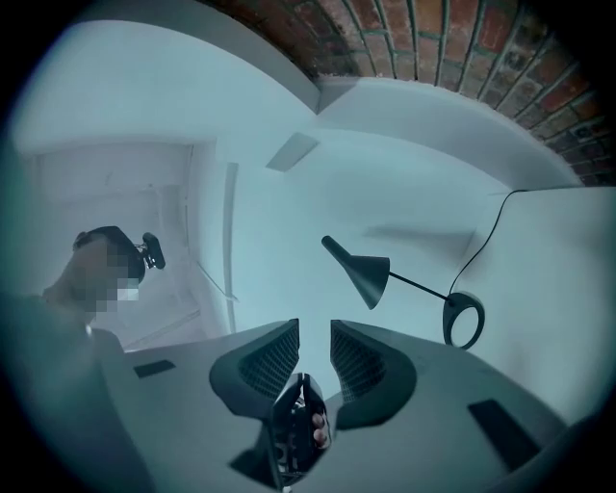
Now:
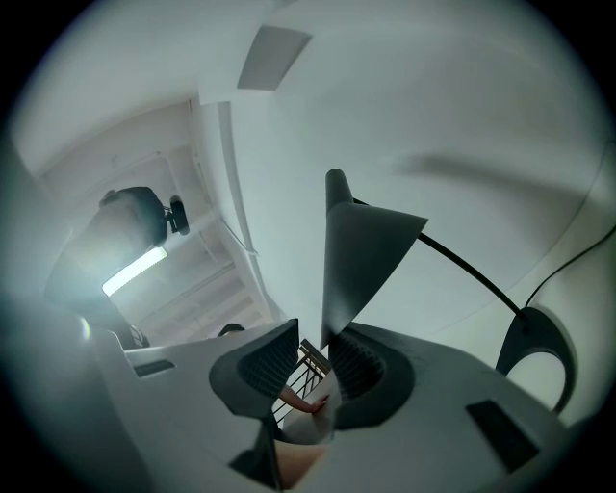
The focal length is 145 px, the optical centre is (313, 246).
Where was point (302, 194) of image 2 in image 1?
[298, 247]
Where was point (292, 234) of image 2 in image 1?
[283, 278]
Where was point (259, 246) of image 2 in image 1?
[241, 292]
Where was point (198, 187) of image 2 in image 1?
[179, 228]
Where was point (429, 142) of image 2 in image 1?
[380, 220]
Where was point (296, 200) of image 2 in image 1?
[292, 252]
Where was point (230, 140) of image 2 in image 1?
[231, 194]
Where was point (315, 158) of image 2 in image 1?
[311, 224]
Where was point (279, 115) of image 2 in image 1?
[285, 189]
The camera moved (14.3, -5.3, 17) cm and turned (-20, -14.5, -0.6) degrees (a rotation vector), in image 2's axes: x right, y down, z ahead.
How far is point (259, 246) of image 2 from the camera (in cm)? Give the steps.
Same point in image 1: (241, 292)
Lens distortion: too large to triangulate
Estimated depth ≈ 117.8 cm
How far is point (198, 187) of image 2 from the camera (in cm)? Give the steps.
Same point in image 1: (179, 228)
Lens distortion: too large to triangulate
Estimated depth ≈ 139.4 cm
